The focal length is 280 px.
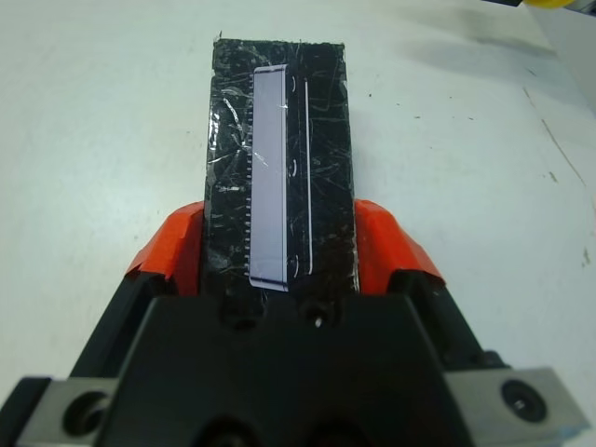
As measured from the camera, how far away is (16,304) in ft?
0.378

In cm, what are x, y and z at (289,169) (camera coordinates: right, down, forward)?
(0.4, -2.6, 11.3)

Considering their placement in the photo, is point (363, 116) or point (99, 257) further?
point (363, 116)

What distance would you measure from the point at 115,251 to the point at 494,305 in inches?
6.90

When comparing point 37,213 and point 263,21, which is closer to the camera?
point 37,213

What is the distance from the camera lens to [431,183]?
0.154m

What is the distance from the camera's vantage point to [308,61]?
0.411 ft

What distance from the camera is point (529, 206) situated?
0.156 meters

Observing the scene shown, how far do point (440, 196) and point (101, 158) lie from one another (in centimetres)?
18.1

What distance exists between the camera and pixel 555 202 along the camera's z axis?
0.526 ft

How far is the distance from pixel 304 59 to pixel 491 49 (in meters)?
0.199

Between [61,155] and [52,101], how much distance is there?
1.64 inches

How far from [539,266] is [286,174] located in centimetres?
13.8

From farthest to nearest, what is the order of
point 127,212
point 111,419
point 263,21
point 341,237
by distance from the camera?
point 263,21, point 127,212, point 341,237, point 111,419

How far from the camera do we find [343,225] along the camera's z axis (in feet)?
0.355

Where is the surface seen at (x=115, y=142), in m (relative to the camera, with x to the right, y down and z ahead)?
(-0.089, -0.050, 0.152)

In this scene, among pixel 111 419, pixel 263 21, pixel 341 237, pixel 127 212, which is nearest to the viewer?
pixel 111 419

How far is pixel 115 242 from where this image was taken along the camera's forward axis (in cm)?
13.0

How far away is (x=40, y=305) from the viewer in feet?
0.380

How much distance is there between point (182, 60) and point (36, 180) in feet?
0.374

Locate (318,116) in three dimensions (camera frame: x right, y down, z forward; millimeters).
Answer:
(16, -50, 118)

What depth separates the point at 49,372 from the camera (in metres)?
0.106

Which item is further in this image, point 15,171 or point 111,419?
point 15,171
